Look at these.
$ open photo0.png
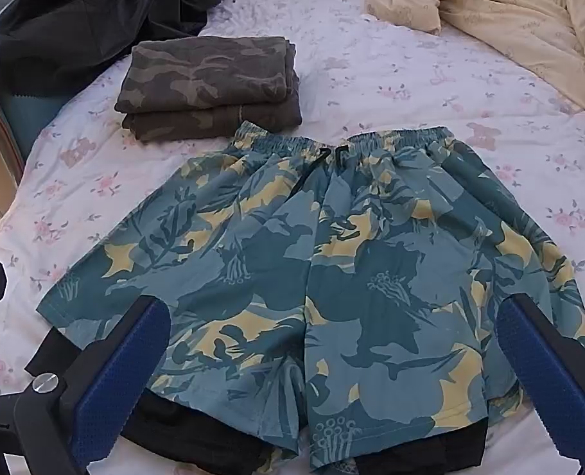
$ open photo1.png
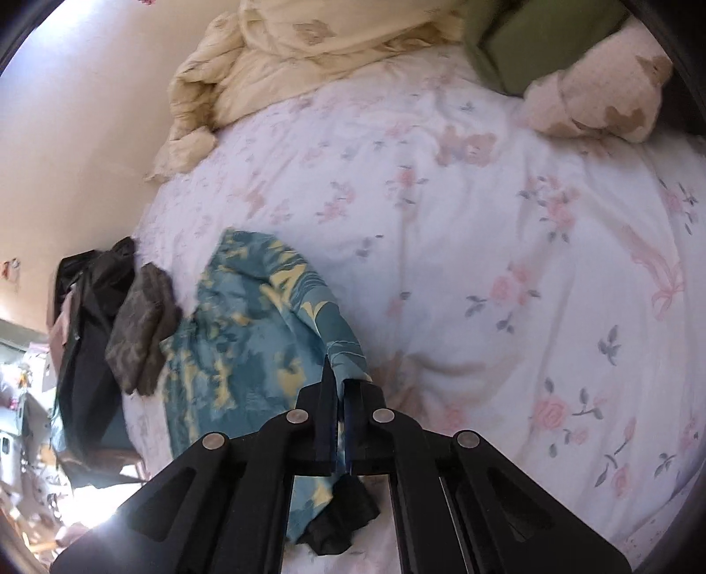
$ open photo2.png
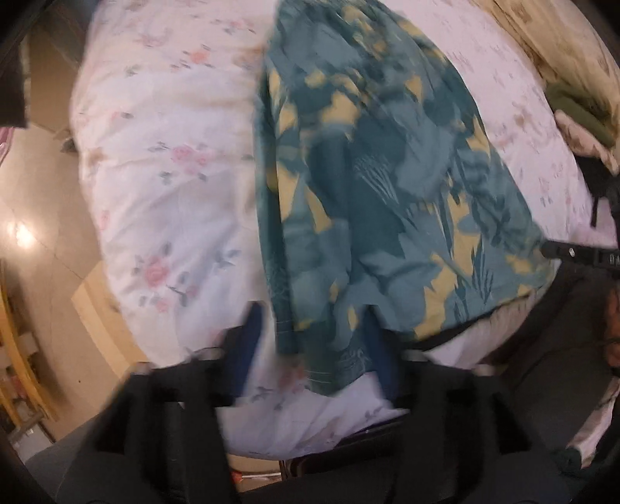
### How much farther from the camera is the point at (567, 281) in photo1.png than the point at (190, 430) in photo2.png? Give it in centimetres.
8.7 centimetres

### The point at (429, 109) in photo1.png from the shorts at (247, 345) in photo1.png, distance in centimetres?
approx. 34.6 centimetres

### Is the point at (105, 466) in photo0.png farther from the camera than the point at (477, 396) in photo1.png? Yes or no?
yes

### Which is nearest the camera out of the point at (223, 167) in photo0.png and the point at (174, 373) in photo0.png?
the point at (174, 373) in photo0.png

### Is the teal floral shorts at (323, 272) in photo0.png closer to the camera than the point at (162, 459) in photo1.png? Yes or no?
yes

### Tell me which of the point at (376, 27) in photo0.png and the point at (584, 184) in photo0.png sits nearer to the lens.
the point at (584, 184) in photo0.png

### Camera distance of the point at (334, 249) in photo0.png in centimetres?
approx. 36.3 centimetres

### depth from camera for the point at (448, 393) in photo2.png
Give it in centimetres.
approx. 5.7 centimetres

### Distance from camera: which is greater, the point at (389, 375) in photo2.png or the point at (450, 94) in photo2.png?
the point at (450, 94) in photo2.png

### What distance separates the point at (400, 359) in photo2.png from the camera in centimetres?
approx. 7.6 centimetres

